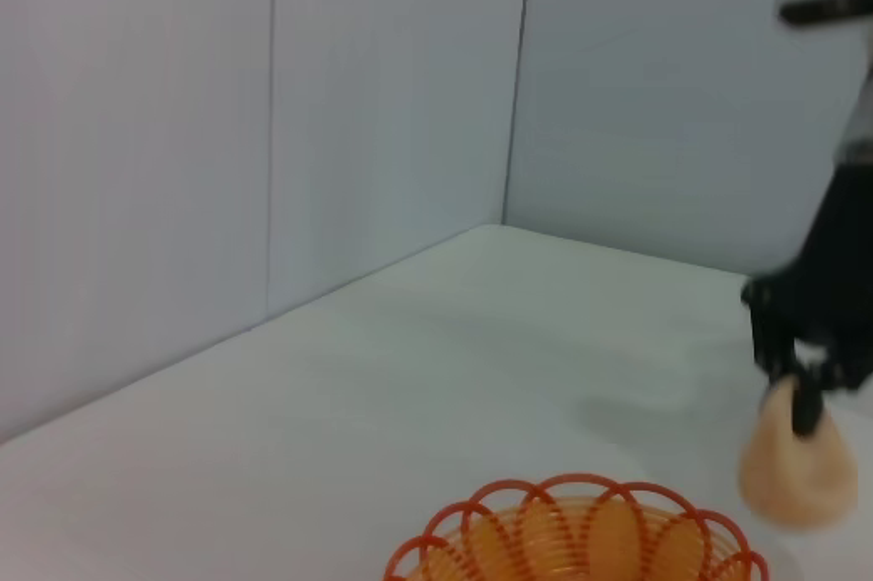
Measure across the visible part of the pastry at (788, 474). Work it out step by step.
Actual span ≈ 5.9 cm
Endpoints: (755, 513), (834, 422)
Span in pixels = √((834 - 755)² + (513 - 422)²) = 121 px
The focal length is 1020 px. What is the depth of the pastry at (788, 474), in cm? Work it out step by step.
Distance = focal length × actual span / span in pixels = 1020 × 5.9 / 121 = 49.7 cm
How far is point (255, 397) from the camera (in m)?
0.596
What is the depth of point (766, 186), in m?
0.928
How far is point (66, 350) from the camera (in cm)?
54.5
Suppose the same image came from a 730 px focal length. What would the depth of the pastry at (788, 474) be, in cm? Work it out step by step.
Distance = focal length × actual span / span in pixels = 730 × 5.9 / 121 = 35.6 cm
